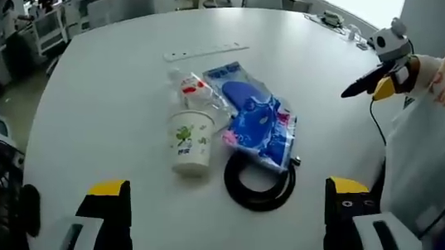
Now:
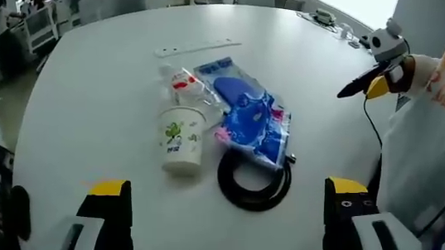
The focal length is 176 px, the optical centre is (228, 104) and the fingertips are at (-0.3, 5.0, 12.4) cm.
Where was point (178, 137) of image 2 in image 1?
[189, 139]
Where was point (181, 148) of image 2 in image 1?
[192, 150]
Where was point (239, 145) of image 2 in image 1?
[245, 148]
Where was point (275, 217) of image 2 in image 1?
[280, 218]
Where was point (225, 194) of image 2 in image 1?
[232, 194]
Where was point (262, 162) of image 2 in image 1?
[267, 165]
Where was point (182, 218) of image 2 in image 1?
[190, 217]
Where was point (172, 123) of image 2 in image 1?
[183, 127]
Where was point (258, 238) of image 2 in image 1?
[261, 238]
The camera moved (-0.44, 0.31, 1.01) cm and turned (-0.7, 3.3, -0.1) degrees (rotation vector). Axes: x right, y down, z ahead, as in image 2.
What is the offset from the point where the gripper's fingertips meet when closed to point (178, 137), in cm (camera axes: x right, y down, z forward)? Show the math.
Same point in image 1: (189, 139)
Lens distortion: small
Corrected for the turn = (189, 139) rotated by (0.7, -3.3, 0.1) degrees = (178, 137)
Disparity in x = 178 - 178 = 0 px, too small to triangulate
Estimated depth: about 21.3 cm
Right of the camera: about -6.2 cm
Down from the camera: about 4.1 cm
Offset = (right, down, depth) - fingertips = (-6.2, 4.1, 21.3) - (-0.3, 5.0, 12.4) = (-5.9, -0.9, 8.9) cm
If I closed now, would that point be between the fingertips? no
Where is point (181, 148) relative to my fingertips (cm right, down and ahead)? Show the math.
Same point in image 1: (192, 150)
Lens distortion: small
Corrected for the turn = (192, 150) rotated by (0.7, -3.3, 0.1) degrees = (181, 148)
Disparity in x = 181 - 181 = 0 px, too small to triangulate
Estimated depth: about 20.5 cm
Right of the camera: about -5.7 cm
Down from the camera: about 5.4 cm
Offset = (right, down, depth) - fingertips = (-5.7, 5.4, 20.5) - (-0.3, 5.0, 12.4) = (-5.4, 0.4, 8.1) cm
If I closed now, would that point be between the fingertips? no
